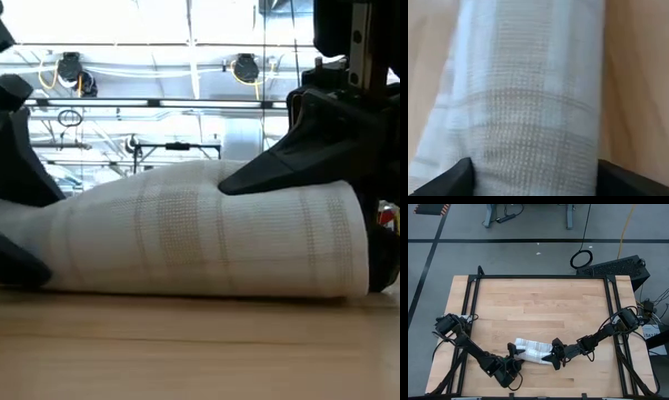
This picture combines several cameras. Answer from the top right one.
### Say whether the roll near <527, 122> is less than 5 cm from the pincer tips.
Yes.

